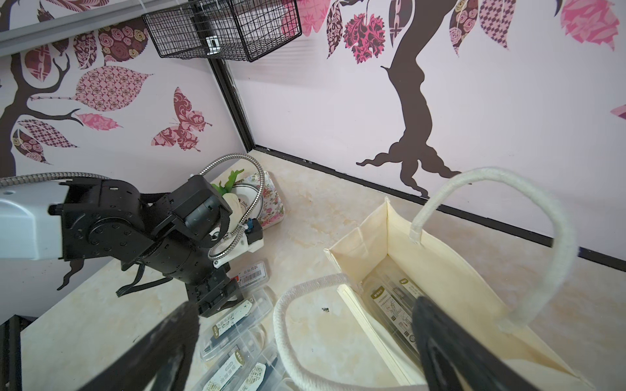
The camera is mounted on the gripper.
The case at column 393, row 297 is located 11.7 in from the end effector's fingertips.
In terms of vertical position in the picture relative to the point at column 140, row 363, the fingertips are further up.
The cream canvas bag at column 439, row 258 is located 9.6 in from the end effector's fingertips.
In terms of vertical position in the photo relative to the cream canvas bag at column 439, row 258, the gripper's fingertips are further down.
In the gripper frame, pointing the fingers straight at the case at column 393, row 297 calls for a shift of 5.3 in right and 8.0 in down.
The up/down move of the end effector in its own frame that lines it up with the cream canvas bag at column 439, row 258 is 4.2 in down.
